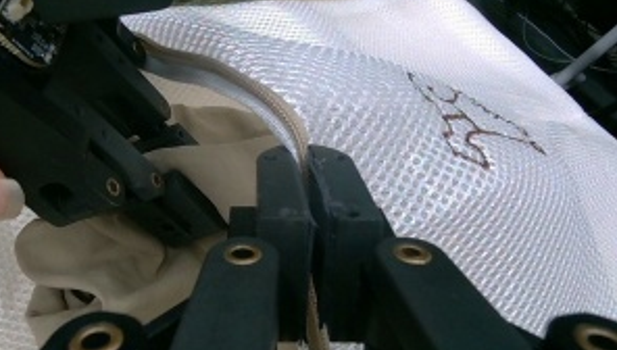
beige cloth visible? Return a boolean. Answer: true
